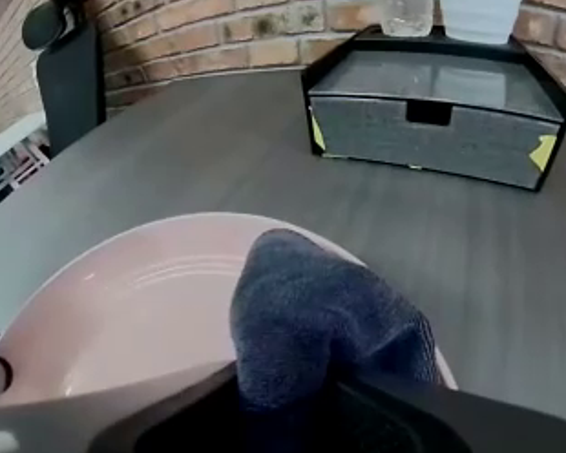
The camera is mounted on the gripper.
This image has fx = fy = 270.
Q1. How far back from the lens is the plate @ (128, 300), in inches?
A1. 6.4

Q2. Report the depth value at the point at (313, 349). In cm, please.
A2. 8.4

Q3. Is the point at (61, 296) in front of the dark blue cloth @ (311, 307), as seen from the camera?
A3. no

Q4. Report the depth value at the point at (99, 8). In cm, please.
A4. 56.0

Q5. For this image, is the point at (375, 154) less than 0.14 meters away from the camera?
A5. no

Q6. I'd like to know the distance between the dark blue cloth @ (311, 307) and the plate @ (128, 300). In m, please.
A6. 0.134

